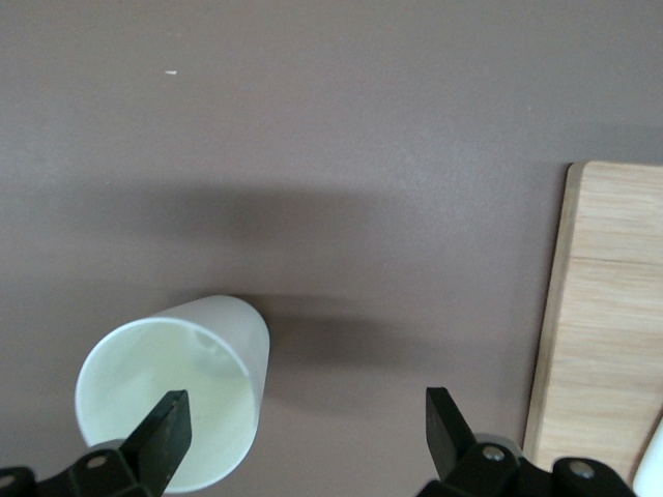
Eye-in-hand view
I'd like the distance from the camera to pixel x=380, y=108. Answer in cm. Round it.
22 centimetres

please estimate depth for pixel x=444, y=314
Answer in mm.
236 millimetres

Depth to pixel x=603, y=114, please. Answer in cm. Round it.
22 centimetres

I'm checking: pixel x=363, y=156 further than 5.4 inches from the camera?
yep

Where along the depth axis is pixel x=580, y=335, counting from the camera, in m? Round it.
0.22 metres

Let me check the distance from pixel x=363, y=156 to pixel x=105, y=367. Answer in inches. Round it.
7 inches

